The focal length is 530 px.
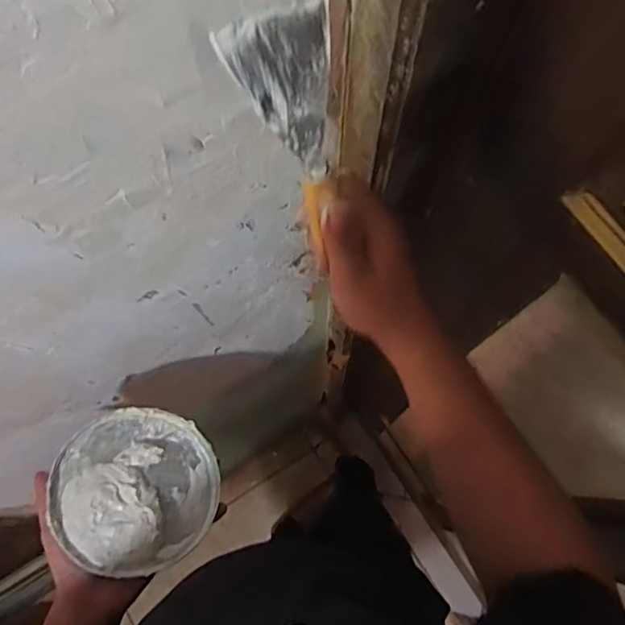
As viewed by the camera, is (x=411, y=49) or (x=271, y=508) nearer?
(x=411, y=49)

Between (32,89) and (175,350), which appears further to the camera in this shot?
(175,350)

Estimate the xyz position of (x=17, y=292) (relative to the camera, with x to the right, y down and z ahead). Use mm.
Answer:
(-205, -14, 371)

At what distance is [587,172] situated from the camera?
0.35 m

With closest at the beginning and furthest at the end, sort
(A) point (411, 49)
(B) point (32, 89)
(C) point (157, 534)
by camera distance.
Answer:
(B) point (32, 89), (A) point (411, 49), (C) point (157, 534)

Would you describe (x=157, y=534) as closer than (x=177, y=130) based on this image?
No

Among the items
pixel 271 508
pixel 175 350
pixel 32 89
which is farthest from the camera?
pixel 271 508

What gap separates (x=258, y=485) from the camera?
1.83m

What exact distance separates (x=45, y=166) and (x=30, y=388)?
0.29 m

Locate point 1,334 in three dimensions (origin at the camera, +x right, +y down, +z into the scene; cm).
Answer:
(-23.5, 1.7, 40.2)

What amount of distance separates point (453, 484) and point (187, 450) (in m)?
0.26

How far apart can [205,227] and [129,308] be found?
110 millimetres

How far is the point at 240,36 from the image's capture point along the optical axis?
24.7cm

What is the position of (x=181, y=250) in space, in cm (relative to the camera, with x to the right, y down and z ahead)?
(-11.0, -5.2, 44.8)

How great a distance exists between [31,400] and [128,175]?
30.9 centimetres

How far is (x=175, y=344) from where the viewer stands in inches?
24.17

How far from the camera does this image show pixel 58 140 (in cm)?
28.4

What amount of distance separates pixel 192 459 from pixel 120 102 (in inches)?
14.37

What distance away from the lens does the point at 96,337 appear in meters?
0.49

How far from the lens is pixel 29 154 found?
281mm

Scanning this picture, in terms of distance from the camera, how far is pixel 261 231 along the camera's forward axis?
0.50 meters

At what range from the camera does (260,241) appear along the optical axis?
0.51 metres

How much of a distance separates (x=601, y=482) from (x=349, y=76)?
18.45 inches
